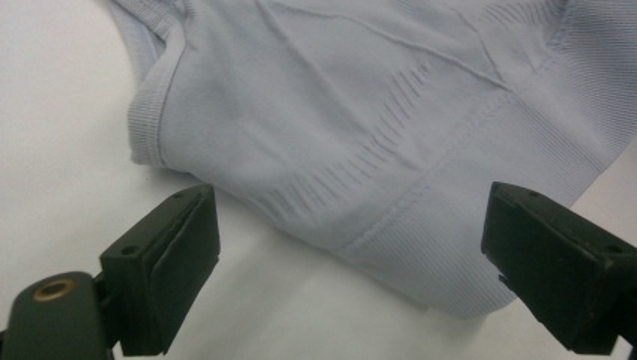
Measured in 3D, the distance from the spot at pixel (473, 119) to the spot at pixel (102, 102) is 18.6 cm.
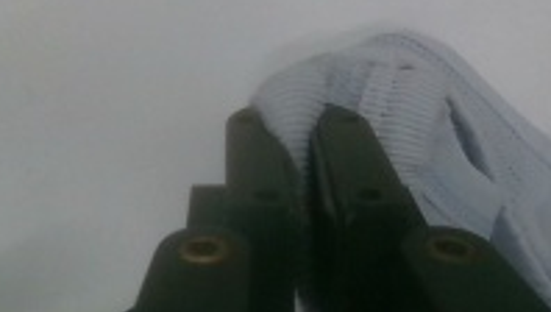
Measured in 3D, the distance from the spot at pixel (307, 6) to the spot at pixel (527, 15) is 10.7 cm.
